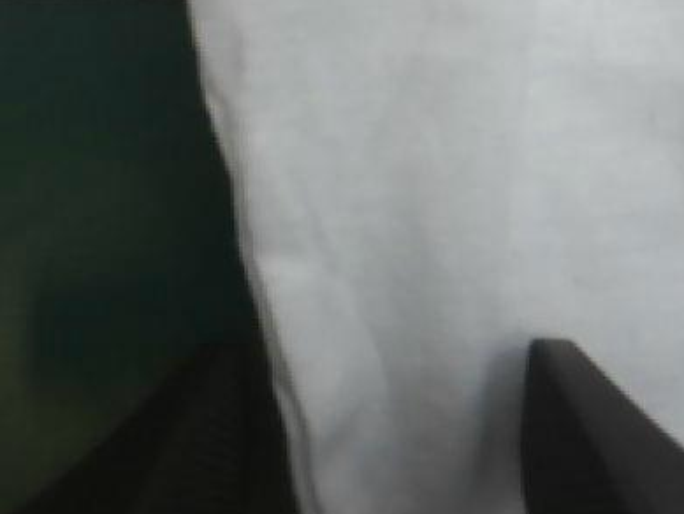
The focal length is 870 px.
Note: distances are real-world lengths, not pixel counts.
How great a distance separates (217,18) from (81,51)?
0.063 feet

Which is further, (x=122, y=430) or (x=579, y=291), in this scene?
(x=579, y=291)

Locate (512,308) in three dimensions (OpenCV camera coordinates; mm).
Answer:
(24, 7, 123)

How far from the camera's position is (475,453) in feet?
0.41

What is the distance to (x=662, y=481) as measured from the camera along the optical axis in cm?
8.2

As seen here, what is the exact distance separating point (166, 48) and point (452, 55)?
0.128 feet

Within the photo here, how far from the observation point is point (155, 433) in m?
0.09

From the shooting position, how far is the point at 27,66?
0.12m

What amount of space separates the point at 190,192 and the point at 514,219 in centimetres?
4.5

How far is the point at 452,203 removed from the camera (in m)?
0.12

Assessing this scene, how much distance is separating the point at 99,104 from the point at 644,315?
81 millimetres

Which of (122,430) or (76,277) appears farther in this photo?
(76,277)

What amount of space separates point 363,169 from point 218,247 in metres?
0.02

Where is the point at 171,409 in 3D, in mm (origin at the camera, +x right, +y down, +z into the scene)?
(-18, 16, 98)

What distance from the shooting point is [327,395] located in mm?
122

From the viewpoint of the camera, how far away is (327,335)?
12.1 cm

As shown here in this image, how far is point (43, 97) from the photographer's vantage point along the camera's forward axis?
120 millimetres

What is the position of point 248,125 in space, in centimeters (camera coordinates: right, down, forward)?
(-1.3, -1.8, 11.7)

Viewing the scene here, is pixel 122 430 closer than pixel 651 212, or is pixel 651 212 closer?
pixel 122 430

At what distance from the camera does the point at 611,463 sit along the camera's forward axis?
8.6 cm
